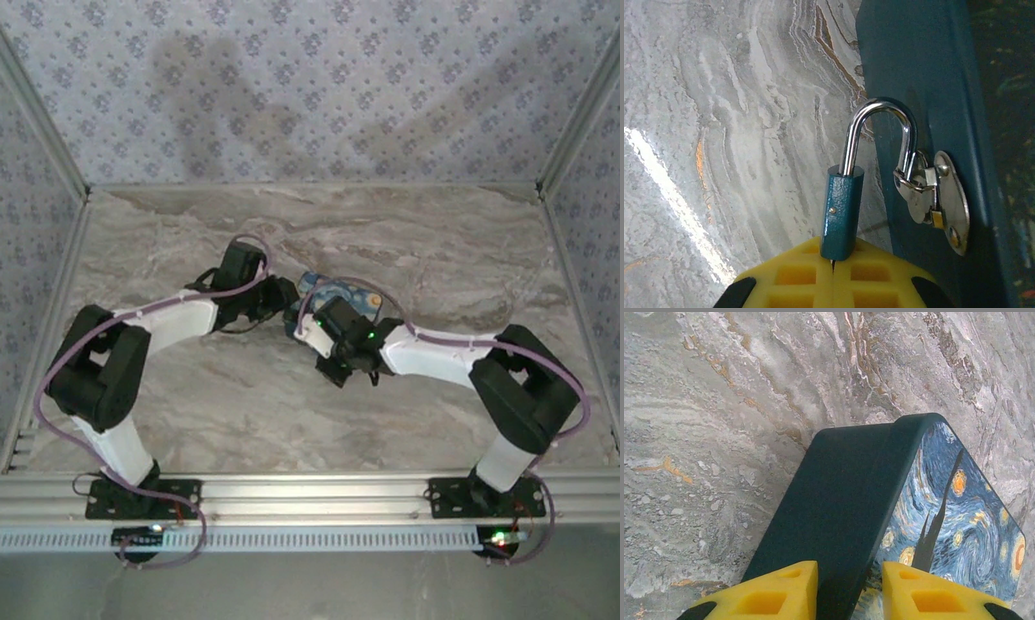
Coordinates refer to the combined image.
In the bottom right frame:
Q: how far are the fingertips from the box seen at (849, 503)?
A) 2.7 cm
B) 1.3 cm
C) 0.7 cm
A

